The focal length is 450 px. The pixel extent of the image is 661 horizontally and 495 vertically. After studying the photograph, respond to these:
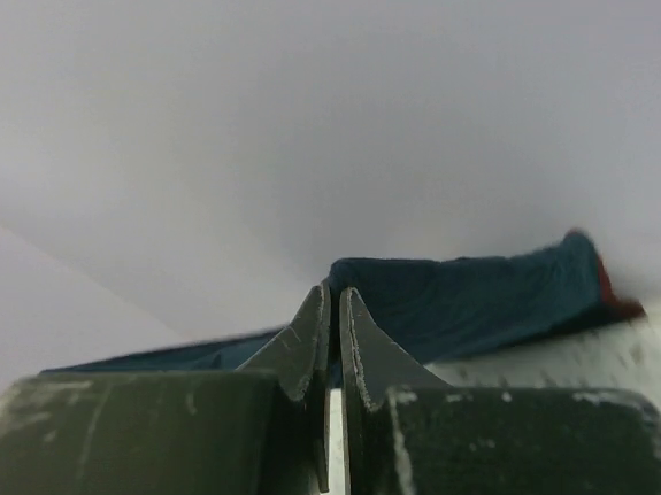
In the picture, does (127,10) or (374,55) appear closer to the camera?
(374,55)

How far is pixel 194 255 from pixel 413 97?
42.7cm

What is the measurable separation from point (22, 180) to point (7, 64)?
8.37 inches

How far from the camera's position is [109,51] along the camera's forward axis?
0.461 m

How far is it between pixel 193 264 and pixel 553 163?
53.0 cm

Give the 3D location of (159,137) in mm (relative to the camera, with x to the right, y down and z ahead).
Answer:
(-201, -129, 531)

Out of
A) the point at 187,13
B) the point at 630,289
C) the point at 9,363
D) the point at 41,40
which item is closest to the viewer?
the point at 187,13

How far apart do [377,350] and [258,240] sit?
21.65 inches

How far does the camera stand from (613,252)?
1.615 ft

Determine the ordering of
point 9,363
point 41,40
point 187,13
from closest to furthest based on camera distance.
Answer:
1. point 187,13
2. point 41,40
3. point 9,363

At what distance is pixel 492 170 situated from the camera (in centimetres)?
45.0

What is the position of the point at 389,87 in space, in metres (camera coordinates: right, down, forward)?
(0.054, -0.148, 0.415)

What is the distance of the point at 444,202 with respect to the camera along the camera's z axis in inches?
19.54

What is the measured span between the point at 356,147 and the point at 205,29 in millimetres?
183

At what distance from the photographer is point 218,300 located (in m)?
0.784

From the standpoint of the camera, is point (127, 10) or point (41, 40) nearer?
point (127, 10)

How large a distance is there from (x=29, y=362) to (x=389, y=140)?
2.337 feet

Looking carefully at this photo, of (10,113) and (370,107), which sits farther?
(10,113)

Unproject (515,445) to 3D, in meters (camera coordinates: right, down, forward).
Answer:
(0.013, 0.013, 0.030)

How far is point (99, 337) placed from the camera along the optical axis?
85.4 cm

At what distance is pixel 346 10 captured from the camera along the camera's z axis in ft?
1.232

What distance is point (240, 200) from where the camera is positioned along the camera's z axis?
0.576 m

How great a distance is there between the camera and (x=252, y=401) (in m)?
0.033
